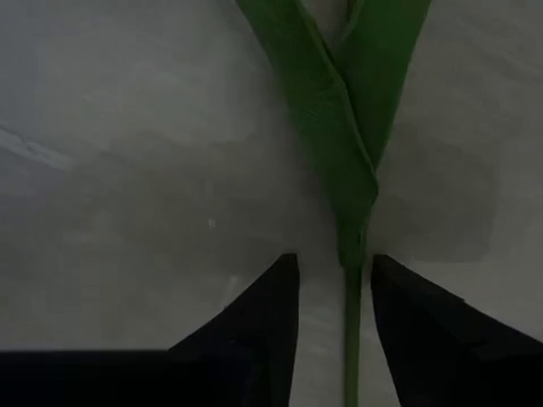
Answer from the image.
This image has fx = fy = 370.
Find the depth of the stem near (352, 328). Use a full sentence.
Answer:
The camera sees the stem near (352, 328) at a depth of 10.5 cm.
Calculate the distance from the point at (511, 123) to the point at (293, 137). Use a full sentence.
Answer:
The distance of the point at (511, 123) from the point at (293, 137) is about 5.5 cm.
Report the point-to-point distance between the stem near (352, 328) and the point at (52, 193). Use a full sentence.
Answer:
Going straight from the stem near (352, 328) to the point at (52, 193) covers 9.1 cm.
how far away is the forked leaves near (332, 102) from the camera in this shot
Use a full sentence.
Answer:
Relative to the camera, the forked leaves near (332, 102) sits at a depth of 8.7 cm.
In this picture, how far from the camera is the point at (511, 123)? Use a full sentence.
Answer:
The range from the camera to the point at (511, 123) is 8.7 cm.
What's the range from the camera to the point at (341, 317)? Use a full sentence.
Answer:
Relative to the camera, the point at (341, 317) sits at a depth of 10.7 cm.
